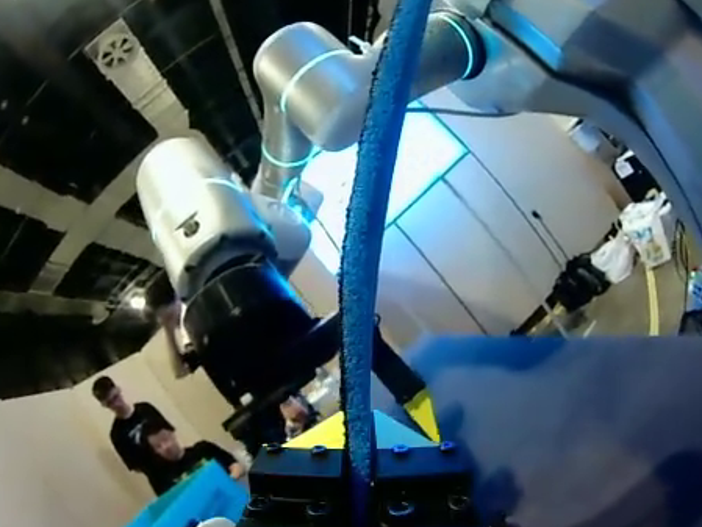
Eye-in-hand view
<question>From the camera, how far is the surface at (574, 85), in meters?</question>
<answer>I'd estimate 0.344 m.</answer>
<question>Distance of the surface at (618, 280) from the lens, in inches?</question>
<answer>Estimated at 63.3 in.</answer>
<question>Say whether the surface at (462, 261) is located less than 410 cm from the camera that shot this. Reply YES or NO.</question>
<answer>YES.</answer>
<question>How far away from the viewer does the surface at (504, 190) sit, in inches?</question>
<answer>Depth: 86.5 in.</answer>
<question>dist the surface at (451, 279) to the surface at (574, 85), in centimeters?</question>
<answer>Somewhere around 188.7 cm.</answer>
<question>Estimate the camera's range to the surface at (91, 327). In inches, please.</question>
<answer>I'd estimate 193.0 in.</answer>
